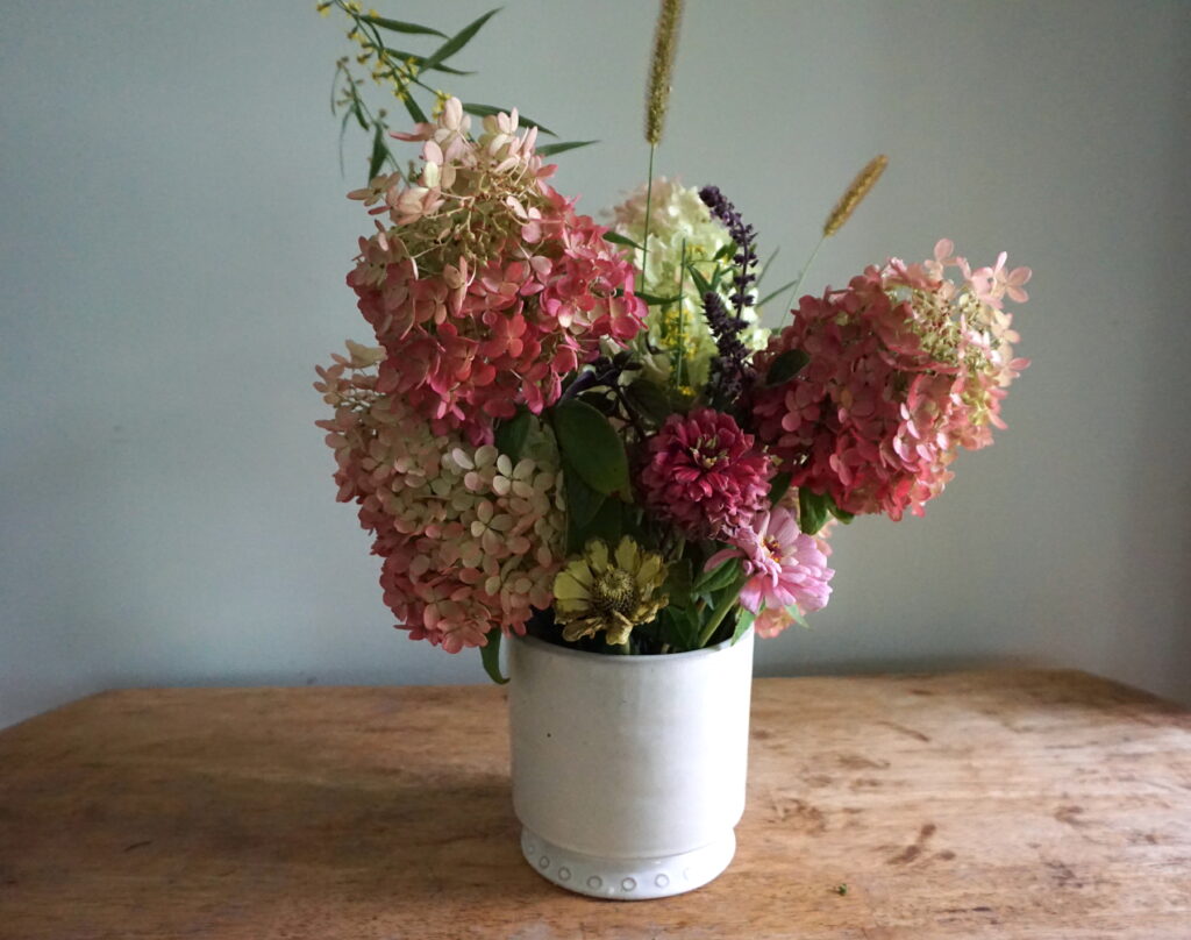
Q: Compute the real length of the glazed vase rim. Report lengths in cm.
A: 14.7
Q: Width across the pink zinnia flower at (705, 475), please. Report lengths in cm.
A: 7.4
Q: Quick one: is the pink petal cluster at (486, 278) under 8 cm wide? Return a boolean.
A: false
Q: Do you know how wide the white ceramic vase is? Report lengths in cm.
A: 15.0
